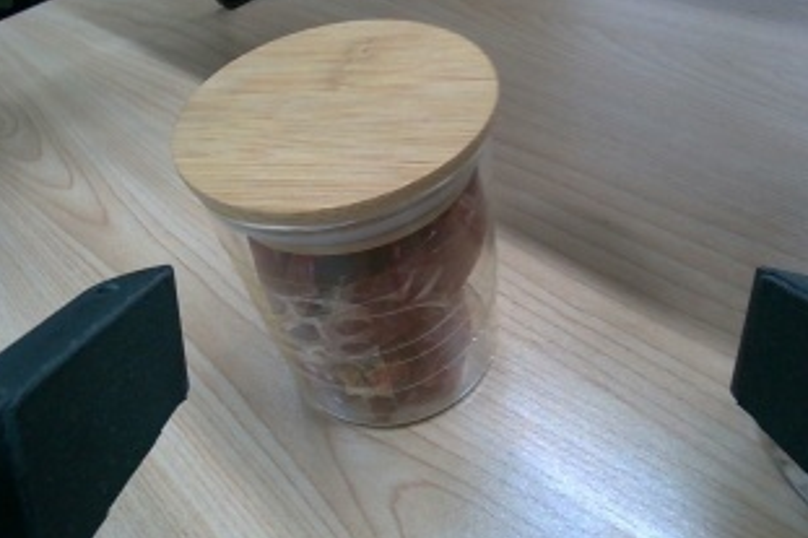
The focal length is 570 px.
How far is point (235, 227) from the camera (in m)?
0.09
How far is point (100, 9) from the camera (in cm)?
38.8
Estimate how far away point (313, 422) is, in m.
0.14
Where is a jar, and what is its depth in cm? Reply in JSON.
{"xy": [328, 146], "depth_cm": 8.9}
